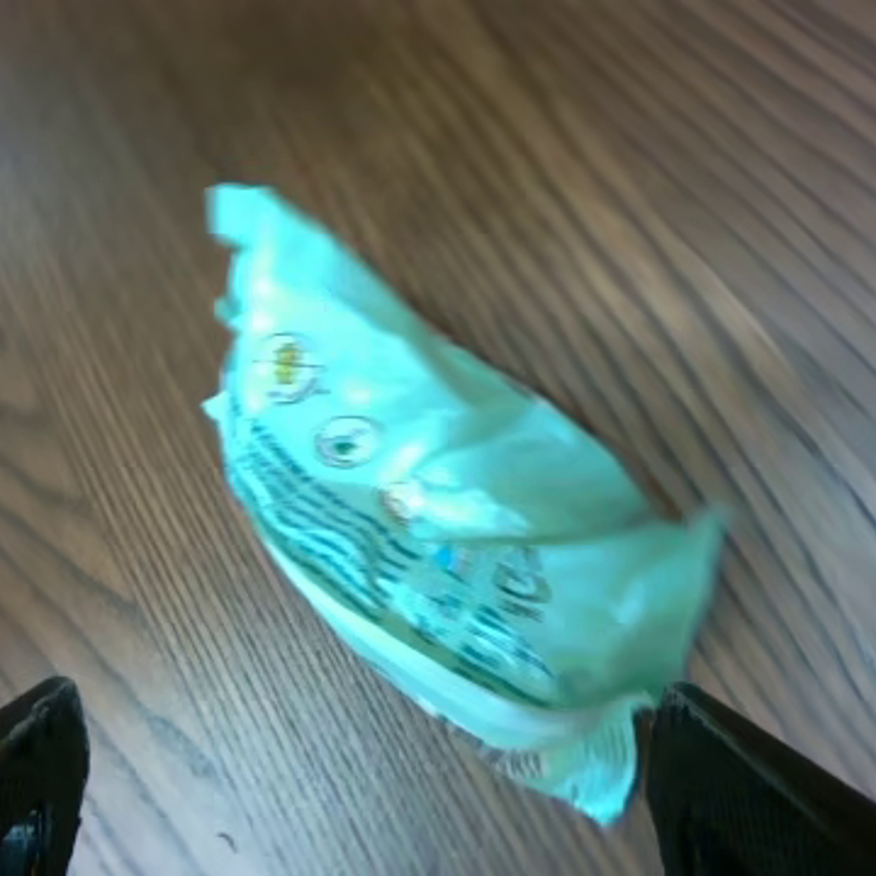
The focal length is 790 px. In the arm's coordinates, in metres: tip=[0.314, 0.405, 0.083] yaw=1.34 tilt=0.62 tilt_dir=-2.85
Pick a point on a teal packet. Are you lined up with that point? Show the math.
Teal packet: pixel (463, 534)
Spot straight below the gripper: (452, 658)
Error right in the image ~ 0.001 m
Error up in the image ~ 0.022 m
Image right, in the arm's axes = (cos(yaw), sin(yaw)) = (cos(1.34), sin(1.34)) = (0.229, 0.973)
Image up, in the arm's axes = (-sin(yaw), cos(yaw)) = (-0.973, 0.229)
Move = error right * image right + error up * image up = 0.001 * (0.229, 0.973) + 0.022 * (-0.973, 0.229) = (-0.021, 0.006) m
New position = tip + move = (0.314, 0.405) + (-0.021, 0.006) = (0.293, 0.411) m
Length of the move = sqrt((-0.021)**2 + 0.006**2) = 0.022 m
Lined up (within 0.02 m)? 0.022 >= 0.02, so no
